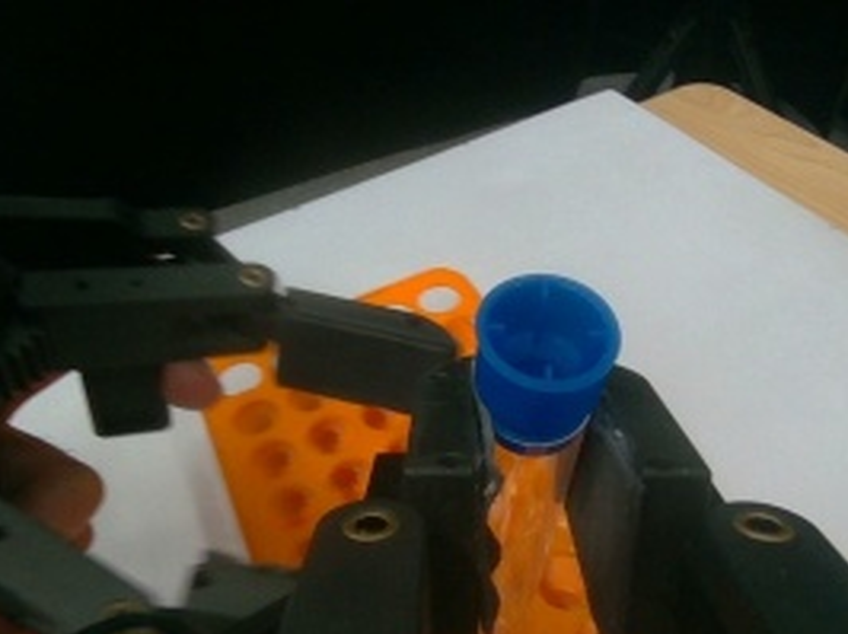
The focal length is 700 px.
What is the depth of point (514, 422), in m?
0.078
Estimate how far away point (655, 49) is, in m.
1.393
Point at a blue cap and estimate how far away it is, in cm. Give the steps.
Position in the image: (546, 320)
Endpoints: (548, 275), (548, 447)
Span in the image = 447 - 275 = 172 px
True span ≈ 2.0 cm
Distance = focal length · true span / span in the image = 700 · 2.0 / 172 = 8.1 cm
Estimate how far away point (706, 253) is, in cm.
38.3
